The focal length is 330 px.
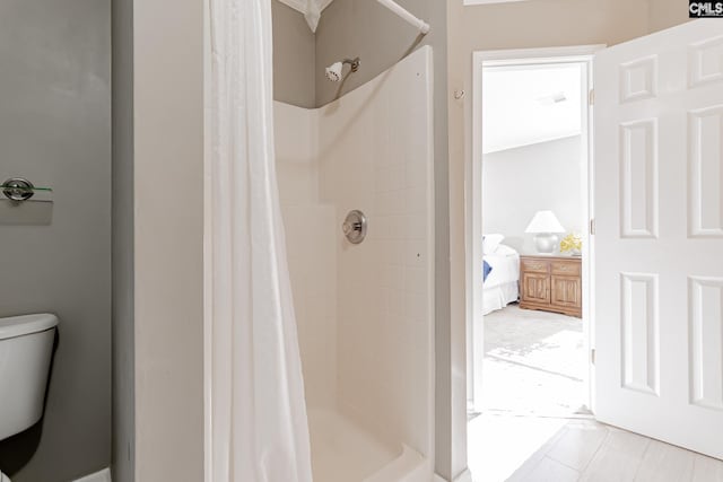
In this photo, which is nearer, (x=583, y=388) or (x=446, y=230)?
(x=446, y=230)

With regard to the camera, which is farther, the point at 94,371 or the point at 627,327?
the point at 627,327

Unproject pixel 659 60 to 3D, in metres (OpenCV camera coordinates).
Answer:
(1.44, -0.87, 1.60)

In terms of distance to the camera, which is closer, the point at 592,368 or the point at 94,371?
the point at 94,371

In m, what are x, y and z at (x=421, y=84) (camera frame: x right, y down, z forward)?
(0.23, -0.59, 1.24)

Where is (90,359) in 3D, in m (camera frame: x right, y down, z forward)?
(-1.10, 0.48, 1.34)

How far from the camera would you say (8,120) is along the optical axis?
3.93 ft

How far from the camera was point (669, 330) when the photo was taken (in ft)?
5.13

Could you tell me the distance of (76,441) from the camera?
52.0 inches

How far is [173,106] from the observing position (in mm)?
641

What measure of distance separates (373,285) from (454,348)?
454 millimetres

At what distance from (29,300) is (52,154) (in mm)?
560

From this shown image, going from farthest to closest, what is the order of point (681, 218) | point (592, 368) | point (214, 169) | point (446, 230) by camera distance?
point (592, 368) → point (681, 218) → point (446, 230) → point (214, 169)

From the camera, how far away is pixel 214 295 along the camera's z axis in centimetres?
71

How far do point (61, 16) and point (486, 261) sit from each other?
4.32 meters

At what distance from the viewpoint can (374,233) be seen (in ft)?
4.85

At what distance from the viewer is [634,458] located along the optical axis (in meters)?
1.49

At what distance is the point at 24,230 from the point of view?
1.23m

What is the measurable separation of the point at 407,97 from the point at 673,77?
134 cm

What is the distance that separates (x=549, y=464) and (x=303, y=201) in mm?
1708

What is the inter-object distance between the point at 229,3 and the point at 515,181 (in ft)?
18.5

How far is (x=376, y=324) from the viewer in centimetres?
147

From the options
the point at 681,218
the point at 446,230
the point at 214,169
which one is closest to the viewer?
the point at 214,169
